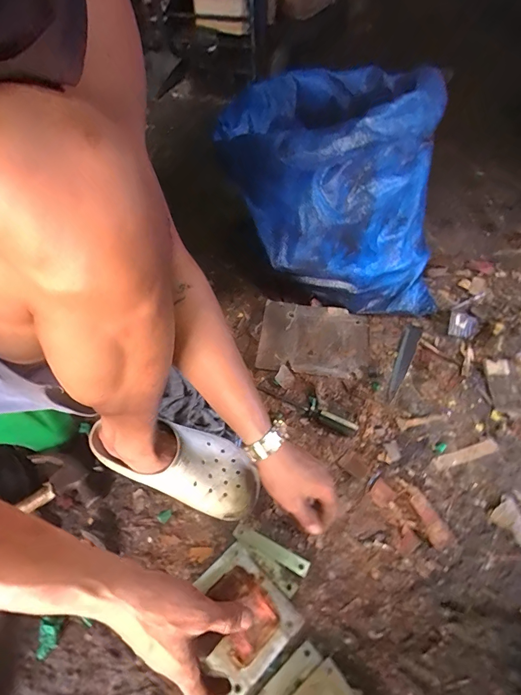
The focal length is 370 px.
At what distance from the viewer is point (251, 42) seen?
1.428 metres

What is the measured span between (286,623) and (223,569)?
0.297 ft

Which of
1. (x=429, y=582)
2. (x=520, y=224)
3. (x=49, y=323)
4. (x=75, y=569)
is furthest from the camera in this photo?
(x=520, y=224)

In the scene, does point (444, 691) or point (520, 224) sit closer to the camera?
point (444, 691)

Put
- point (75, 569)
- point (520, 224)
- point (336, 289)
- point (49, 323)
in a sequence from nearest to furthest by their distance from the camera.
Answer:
point (49, 323)
point (75, 569)
point (336, 289)
point (520, 224)

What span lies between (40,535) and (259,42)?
172.2 centimetres

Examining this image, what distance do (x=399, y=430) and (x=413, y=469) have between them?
0.064 m

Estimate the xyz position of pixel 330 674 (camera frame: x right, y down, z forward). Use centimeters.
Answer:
(8.0, 37.3, 42.0)

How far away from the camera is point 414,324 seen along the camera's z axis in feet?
2.420

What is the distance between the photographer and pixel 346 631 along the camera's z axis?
463mm

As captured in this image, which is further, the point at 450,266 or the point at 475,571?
the point at 450,266

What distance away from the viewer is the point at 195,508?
1.792 feet

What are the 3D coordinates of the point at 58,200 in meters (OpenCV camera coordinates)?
(-0.092, -0.067, 0.167)

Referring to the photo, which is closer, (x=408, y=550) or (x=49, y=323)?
(x=49, y=323)

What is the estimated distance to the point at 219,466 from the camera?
1.808 feet

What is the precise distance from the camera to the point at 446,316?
0.741 metres

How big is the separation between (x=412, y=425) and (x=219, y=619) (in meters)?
0.428

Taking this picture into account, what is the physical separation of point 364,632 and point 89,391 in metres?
0.449

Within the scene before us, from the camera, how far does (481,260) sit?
0.855 metres

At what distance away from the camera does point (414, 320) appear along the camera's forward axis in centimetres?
74.3

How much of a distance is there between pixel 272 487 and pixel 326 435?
0.729ft

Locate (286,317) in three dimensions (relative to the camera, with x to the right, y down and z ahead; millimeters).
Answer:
(54, -61, 759)

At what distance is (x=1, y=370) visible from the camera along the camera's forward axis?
39.8cm
